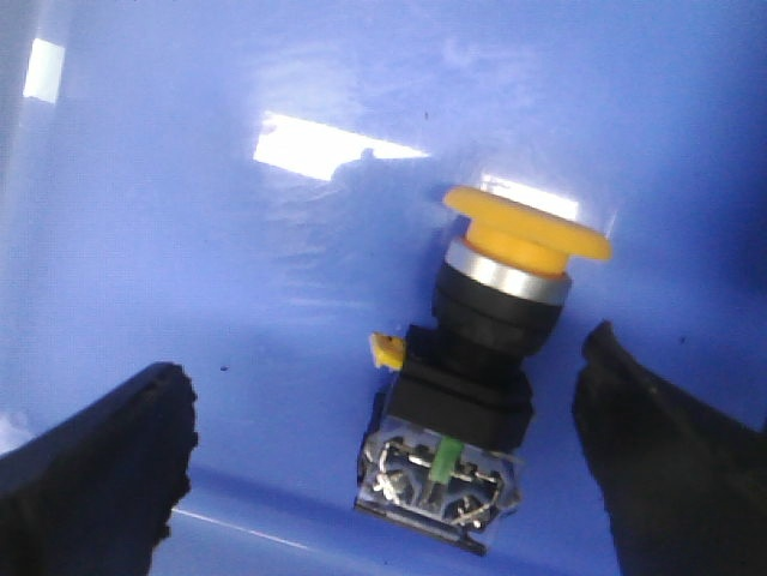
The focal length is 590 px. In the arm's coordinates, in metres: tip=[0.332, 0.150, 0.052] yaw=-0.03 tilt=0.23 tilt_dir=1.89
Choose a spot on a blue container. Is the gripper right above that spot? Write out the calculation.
Blue container: at (240, 240)
Spot straight below the gripper: (387, 397)
Offset right in the image ≈ -0.043 m
Offset up in the image ≈ 0.031 m
Image right, in the arm's axes = (cos(yaw), sin(yaw)) = (cos(-0.03), sin(-0.03)) = (1.000, -0.030)
Image up, in the arm's axes = (-sin(yaw), cos(yaw)) = (0.030, 1.000)
Move = offset right × image right + offset up × image up = -0.043 × (1.000, -0.030) + 0.031 × (0.030, 1.000) = (-0.042, 0.032) m
Goal = tip + move = (0.332, 0.150) + (-0.042, 0.032) = (0.290, 0.182) m
Length of the move = √((-0.042)² + 0.032²) = 0.053 m
Lined up (within 0.02 m)? 0.053 ≥ 0.02, so no
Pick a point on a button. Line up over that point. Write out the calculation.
Button: at (478, 372)
Spot straight below the gripper: (387, 397)
Offset right in the image ≈ 0.020 m
Offset up in the image ≈ 0.006 m
Image right, in the arm's axes = (cos(yaw), sin(yaw)) = (cos(-0.03), sin(-0.03)) = (1.000, -0.030)
Image up, in the arm's axes = (-sin(yaw), cos(yaw)) = (0.030, 1.000)
Move = offset right × image right + offset up × image up = 0.020 × (1.000, -0.030) + 0.006 × (0.030, 1.000) = (0.020, 0.005) m
Goal = tip + move = (0.332, 0.150) + (0.020, 0.005) = (0.352, 0.155) m
Length of the move = √(0.020² + 0.005²) = 0.021 m
Lined up before the move (within 0.02 m)? 0.021 ≥ 0.02, so no
